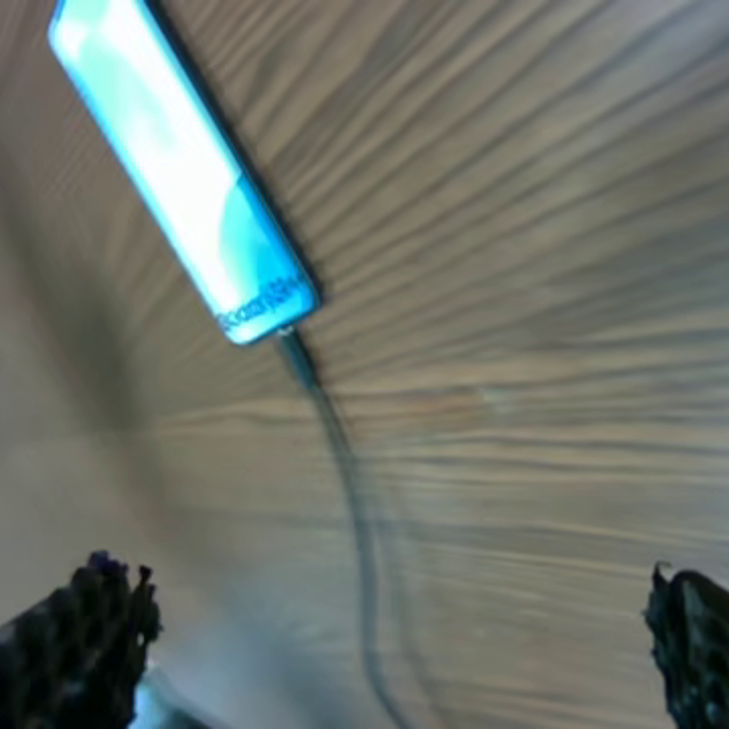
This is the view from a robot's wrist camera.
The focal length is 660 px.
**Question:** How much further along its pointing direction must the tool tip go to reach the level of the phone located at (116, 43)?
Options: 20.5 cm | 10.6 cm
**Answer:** 20.5 cm

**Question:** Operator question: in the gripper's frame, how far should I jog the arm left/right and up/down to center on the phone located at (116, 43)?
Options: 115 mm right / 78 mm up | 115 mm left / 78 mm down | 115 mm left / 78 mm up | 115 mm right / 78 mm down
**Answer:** 115 mm left / 78 mm up

